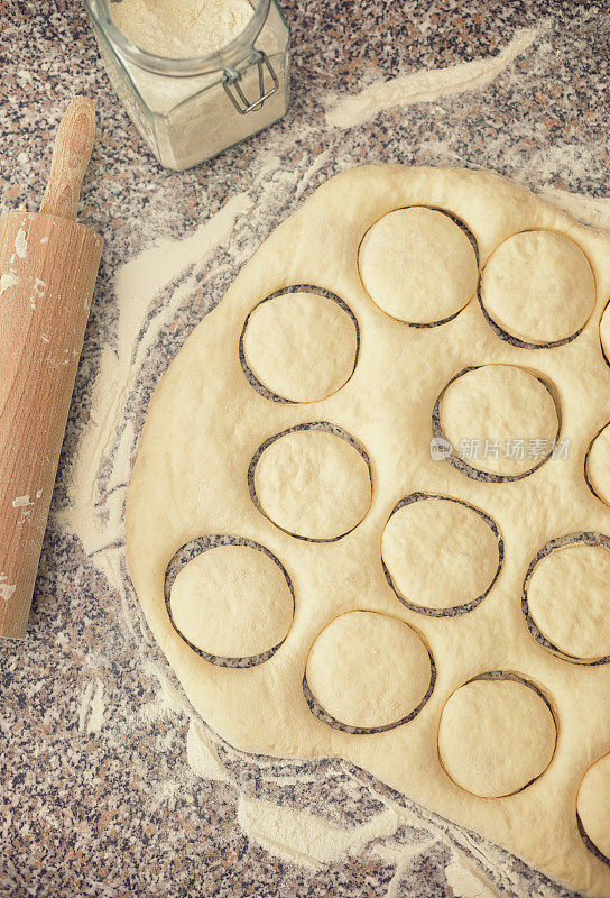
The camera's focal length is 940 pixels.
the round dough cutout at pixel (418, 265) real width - 6.7 centimetres
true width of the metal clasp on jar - 2.9 centimetres
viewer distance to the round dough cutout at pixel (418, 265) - 56.4 centimetres
